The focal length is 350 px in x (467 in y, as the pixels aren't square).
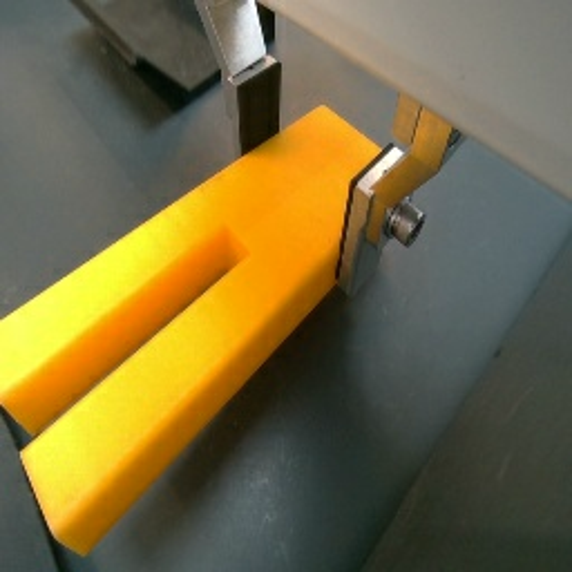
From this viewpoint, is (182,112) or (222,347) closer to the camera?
(222,347)

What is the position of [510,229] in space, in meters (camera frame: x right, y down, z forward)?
(0.119, -0.023, 0.178)

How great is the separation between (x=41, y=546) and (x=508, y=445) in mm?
157

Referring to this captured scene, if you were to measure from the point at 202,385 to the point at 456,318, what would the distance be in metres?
0.12

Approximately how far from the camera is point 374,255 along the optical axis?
12.6cm

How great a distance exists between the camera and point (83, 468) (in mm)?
83

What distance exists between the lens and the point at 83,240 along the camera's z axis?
0.614 ft

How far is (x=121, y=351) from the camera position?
10.9 centimetres

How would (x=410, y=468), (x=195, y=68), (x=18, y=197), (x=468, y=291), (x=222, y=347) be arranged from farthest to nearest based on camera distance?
(x=195, y=68), (x=18, y=197), (x=468, y=291), (x=410, y=468), (x=222, y=347)

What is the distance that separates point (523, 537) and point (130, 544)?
126mm

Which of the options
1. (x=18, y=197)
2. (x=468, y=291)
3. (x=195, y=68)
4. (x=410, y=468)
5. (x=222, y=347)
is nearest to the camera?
(x=222, y=347)

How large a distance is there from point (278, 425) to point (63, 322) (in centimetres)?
8.3

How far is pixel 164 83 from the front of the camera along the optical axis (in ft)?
0.79

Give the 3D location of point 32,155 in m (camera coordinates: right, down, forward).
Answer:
(-0.155, -0.062, 0.217)

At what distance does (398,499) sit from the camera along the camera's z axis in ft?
0.43

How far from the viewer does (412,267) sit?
171 mm

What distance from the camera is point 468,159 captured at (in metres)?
0.20

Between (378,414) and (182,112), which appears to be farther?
(182,112)

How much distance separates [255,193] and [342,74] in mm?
144

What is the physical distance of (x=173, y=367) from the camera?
0.314 feet

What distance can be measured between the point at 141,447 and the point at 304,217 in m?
0.08

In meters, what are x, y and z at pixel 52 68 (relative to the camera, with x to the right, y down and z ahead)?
(-0.167, -0.122, 0.255)

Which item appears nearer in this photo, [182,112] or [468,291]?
[468,291]
